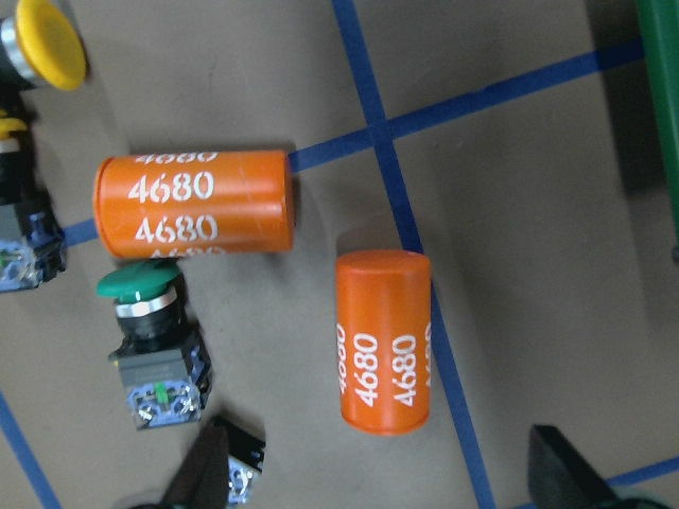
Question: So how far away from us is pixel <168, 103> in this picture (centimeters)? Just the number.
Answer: 23.7

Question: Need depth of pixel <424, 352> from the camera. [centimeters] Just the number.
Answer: 23.1

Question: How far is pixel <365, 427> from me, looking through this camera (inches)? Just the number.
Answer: 9.2

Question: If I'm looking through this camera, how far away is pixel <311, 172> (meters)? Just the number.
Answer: 0.247

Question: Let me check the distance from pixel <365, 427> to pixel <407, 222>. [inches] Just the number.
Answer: 4.1

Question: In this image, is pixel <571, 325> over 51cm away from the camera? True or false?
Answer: False

